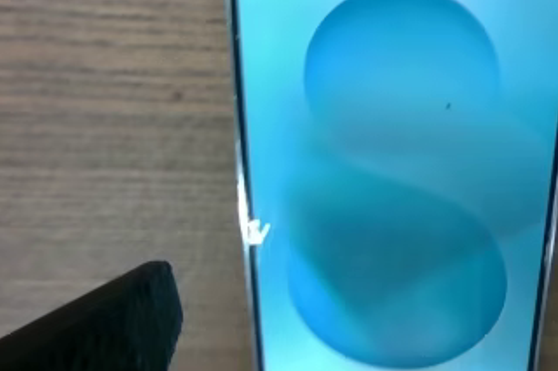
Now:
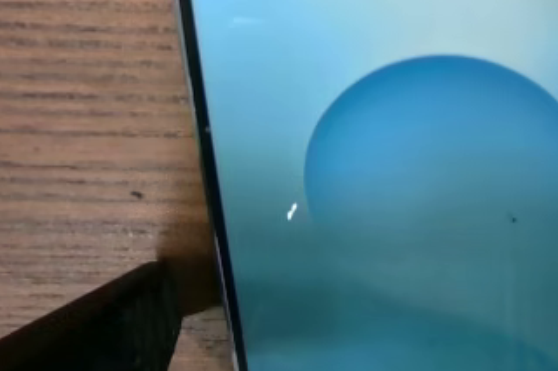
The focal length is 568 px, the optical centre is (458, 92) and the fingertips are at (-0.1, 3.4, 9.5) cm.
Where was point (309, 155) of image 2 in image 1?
[308, 54]
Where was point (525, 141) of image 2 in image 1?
[455, 48]
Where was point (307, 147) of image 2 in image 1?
[307, 48]
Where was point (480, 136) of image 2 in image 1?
[425, 43]
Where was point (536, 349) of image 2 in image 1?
[462, 211]
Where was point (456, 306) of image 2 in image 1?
[407, 175]
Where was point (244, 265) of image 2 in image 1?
[257, 143]
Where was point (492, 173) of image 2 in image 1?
[433, 71]
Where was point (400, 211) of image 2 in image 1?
[369, 98]
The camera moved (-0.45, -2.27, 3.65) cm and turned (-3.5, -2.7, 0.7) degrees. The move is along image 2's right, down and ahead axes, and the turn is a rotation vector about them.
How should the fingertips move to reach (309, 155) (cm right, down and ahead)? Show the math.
Match in image 1: (308, 54)
Lens distortion: small
With the camera's turn undone = (308, 54) rotated by (3.5, 2.7, -0.7) degrees = (335, 21)
Parallax in y = 21 - 155 = -134 px
Pixels from centre = 21 - 92 = -71 px
Depth = (focal length * move down - pixels from centre * move ahead) / parallax = (568 * (-2.27) - (-71) * 3.65) / (-134) = (-1289.36 - (-259.15)) / (-134) = -1030.21 / (-134) = 7.7 cm
Right of the camera = (x - centre x) * depth / focal length = (309 - 458) * 7.7 / 568 = -2.0 cm
Down from the camera = (y - centre y) * depth / focal length = (155 - 92) * 7.7 / 568 = 0.9 cm
From the fingertips = (right, down, depth) - fingertips = (-2.0, 0.9, 7.7) - (-0.1, 3.4, 9.5) = (-1.9, -2.5, -1.8) cm
Between the fingers? no
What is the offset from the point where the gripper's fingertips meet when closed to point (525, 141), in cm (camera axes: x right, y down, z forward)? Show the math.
Match in image 1: (455, 48)
Lens distortion: small
With the camera's turn undone = (455, 48) rotated by (3.5, 2.7, -0.7) degrees = (481, 13)
Parallax in y = 13 - 141 = -128 px
Pixels from centre = 13 - 92 = -79 px
Depth = (focal length * move down - pixels from centre * move ahead) / parallax = (568 * (-2.27) - (-79) * 3.65) / (-128) = (-1289.36 - (-288.35)) / (-128) = -1001.01 / (-128) = 7.8 cm
Right of the camera = (x - centre x) * depth / focal length = (525 - 458) * 7.8 / 568 = 0.9 cm
Down from the camera = (y - centre y) * depth / focal length = (141 - 92) * 7.8 / 568 = 0.7 cm
From the fingertips = (right, down, depth) - fingertips = (0.9, 0.7, 7.8) - (-0.1, 3.4, 9.5) = (1.0, -2.7, -1.7) cm
Between the fingers? no
